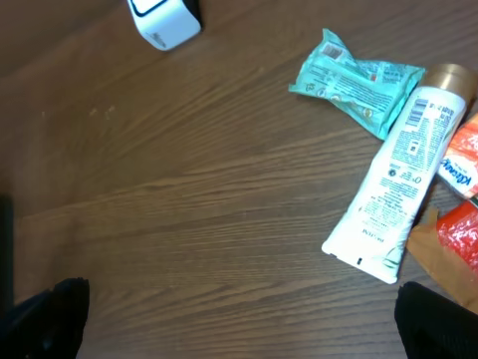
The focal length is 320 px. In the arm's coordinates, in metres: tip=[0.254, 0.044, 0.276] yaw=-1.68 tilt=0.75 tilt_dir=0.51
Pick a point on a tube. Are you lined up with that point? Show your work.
Tube: pixel (366, 240)
Where the gripper would land if it went straight down: (364, 251)
Offset right in the image ≈ 0.003 m
Offset up in the image ≈ 0.011 m
Image right, in the arm's axes = (cos(yaw), sin(yaw)) = (cos(-1.68), sin(-1.68)) = (-0.109, -0.994)
Image up, in the arm's axes = (-sin(yaw), cos(yaw)) = (0.994, -0.109)
Move = offset right · image right + offset up · image up = 0.003 · (-0.109, -0.994) + 0.011 · (0.994, -0.109) = (0.011, -0.004) m
Target = tip + move = (0.254, 0.044) + (0.011, -0.004) = (0.265, 0.040) m
Distance to move = √(0.011² + (-0.004)²) = 0.012 m
Lined up (within 0.02 m)? 0.012 < 0.02, so yes
